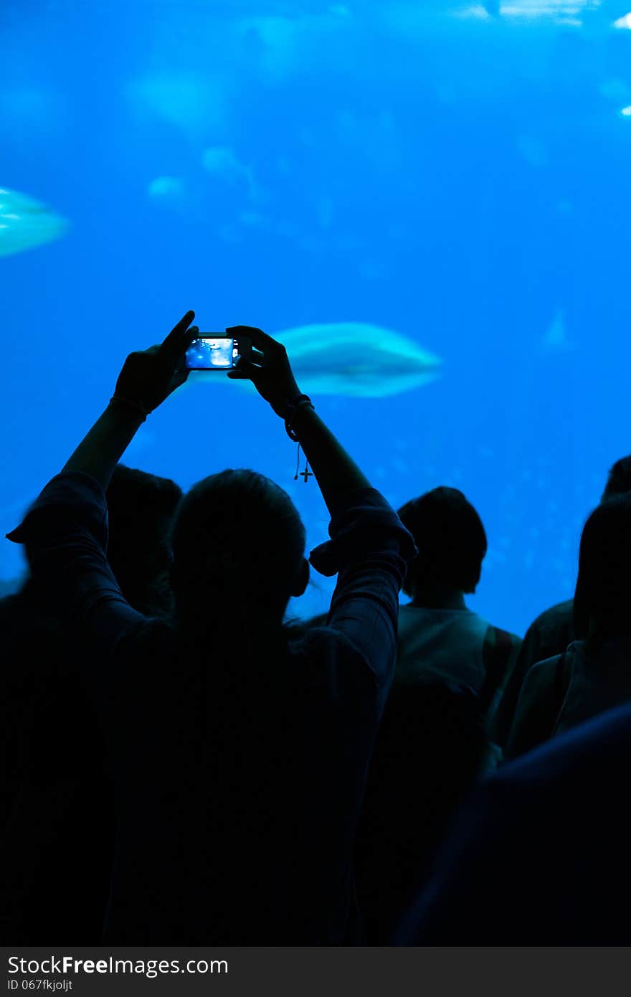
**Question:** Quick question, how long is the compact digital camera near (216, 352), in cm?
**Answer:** 10

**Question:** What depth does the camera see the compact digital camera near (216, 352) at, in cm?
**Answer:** 168

